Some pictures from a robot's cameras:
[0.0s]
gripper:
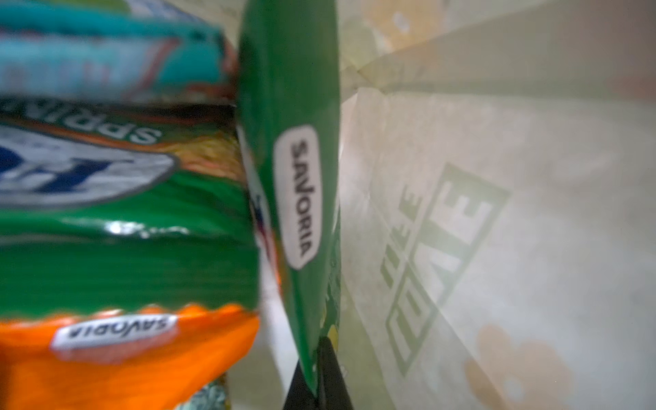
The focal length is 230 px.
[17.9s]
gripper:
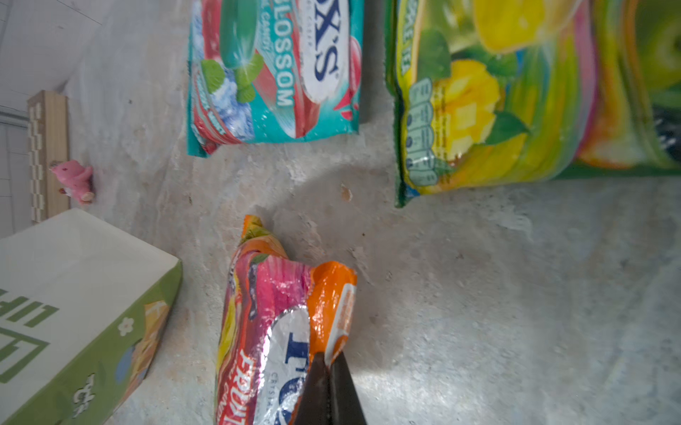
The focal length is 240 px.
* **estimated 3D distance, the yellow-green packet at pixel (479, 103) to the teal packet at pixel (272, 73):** 0.115 metres
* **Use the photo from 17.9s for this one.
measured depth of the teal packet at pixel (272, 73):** 0.144 metres
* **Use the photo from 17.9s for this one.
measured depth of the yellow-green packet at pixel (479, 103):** 0.085 metres
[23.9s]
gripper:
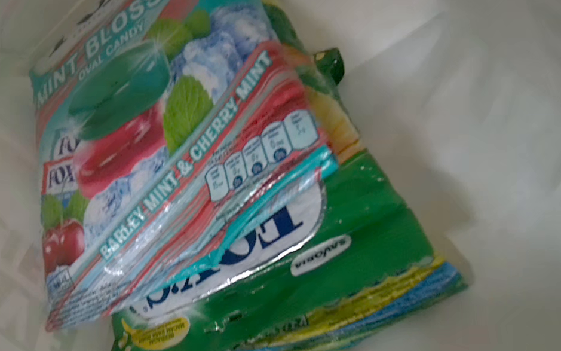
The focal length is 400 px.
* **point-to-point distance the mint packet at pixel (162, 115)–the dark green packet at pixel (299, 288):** 0.089 metres
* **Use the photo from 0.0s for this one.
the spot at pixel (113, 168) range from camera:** 0.061 metres
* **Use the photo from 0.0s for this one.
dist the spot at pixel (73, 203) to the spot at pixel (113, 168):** 0.013 metres
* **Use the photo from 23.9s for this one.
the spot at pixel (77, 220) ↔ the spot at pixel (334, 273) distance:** 0.114 metres
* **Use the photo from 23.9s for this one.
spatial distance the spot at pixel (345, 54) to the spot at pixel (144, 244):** 0.149 metres
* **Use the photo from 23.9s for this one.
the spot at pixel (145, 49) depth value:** 0.187 metres
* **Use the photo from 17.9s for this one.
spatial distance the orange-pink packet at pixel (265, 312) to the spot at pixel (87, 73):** 0.515 metres
